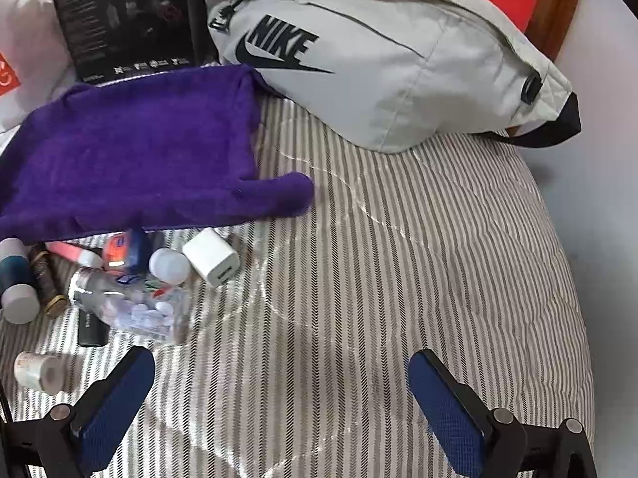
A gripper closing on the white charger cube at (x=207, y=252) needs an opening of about 3.8 cm.
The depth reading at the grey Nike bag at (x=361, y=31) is 18.6 cm.
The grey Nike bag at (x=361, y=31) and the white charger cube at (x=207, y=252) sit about 21.8 cm from each other.
